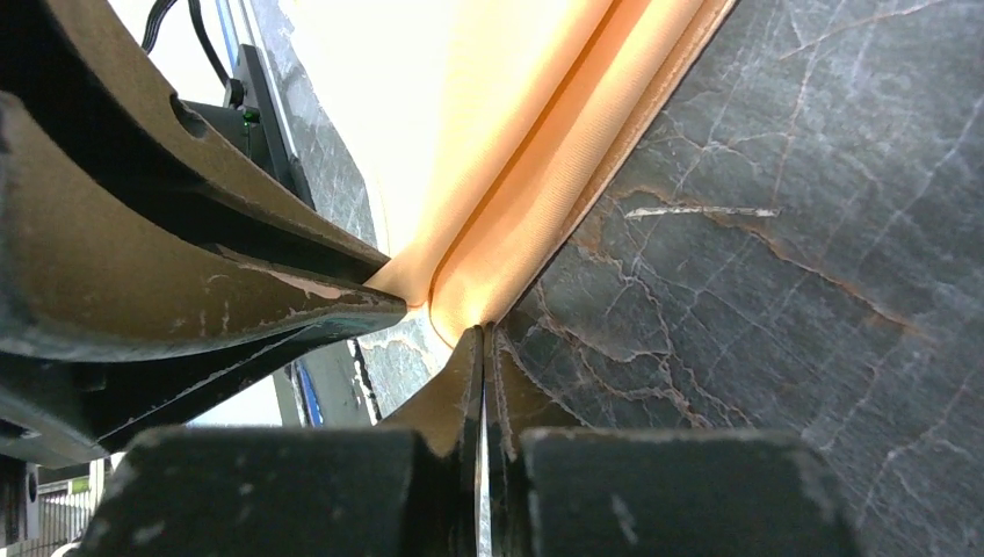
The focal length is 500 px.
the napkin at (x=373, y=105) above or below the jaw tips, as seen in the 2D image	above
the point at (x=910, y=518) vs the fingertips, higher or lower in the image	lower
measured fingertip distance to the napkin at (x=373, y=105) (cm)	13
